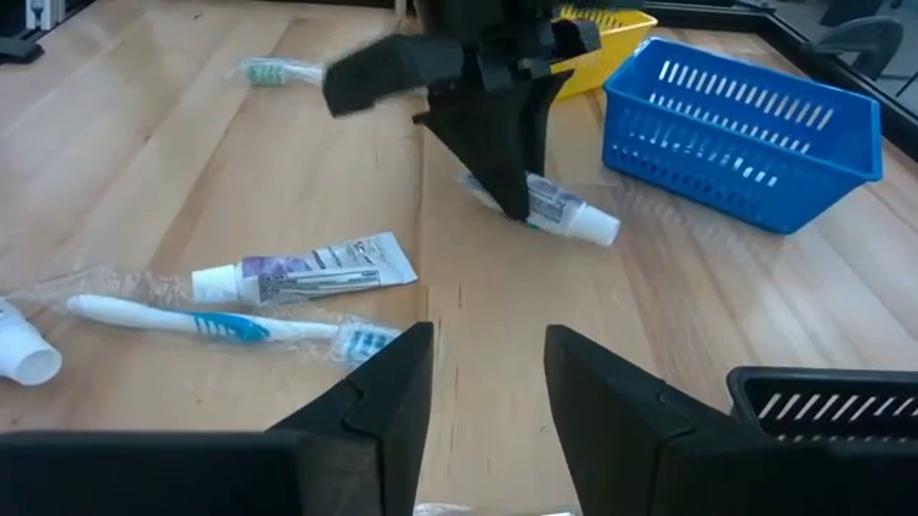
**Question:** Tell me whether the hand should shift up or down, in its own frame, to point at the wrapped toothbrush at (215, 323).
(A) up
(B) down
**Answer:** B

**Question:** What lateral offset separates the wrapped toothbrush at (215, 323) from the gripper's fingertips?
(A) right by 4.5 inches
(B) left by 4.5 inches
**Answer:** B

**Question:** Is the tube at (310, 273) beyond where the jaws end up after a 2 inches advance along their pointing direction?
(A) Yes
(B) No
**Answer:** A

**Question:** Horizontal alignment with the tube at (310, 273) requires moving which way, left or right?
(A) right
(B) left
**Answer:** B

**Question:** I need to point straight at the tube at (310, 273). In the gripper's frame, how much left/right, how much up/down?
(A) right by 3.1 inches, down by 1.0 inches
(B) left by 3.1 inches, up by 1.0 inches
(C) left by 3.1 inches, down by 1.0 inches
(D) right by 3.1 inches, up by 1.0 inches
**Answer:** C

